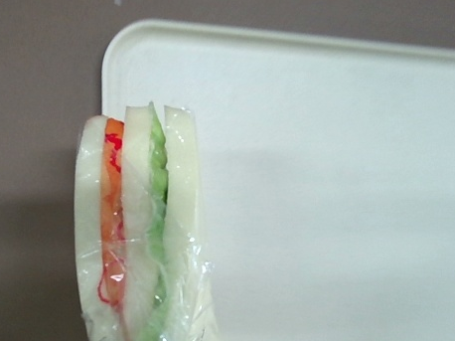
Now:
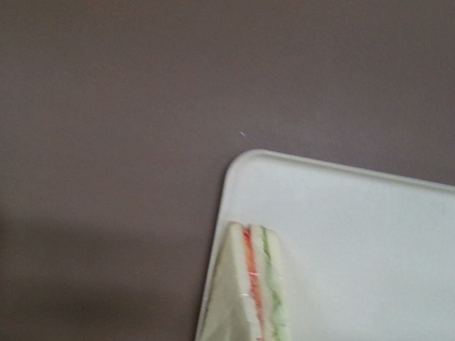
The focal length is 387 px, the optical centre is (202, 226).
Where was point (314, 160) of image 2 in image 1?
[228, 31]
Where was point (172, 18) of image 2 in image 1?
out of view
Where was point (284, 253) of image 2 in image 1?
[206, 171]
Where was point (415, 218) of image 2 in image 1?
[373, 100]
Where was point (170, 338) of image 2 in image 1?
[68, 313]
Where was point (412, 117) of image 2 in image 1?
out of view
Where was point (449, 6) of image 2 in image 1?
out of view
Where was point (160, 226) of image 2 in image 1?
[19, 157]
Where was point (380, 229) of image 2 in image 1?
[330, 121]
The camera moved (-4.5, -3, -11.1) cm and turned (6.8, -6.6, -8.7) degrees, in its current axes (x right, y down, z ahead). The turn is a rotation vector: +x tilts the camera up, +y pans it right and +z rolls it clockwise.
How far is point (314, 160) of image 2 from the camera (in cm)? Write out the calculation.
In image 1: (228, 31)
Lens distortion: small
Without the rotation = (228, 31) rotated by (-6.8, 6.6, 8.7) degrees = (296, 92)
Shift in y = 92 - 160 = -68 px
Pixels from centre = 92 - 226 = -134 px
Depth = (focal length * move down - pixels from centre * move ahead) / shift = (387 * (-3) - (-134) * (-11.1)) / (-68) = (-1161 - 1487.4) / (-68) = -2648.4 / (-68) = 38.9 cm
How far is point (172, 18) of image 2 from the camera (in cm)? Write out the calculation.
In image 1: out of view, so can't triangulate
Depth ~ 37.1 cm
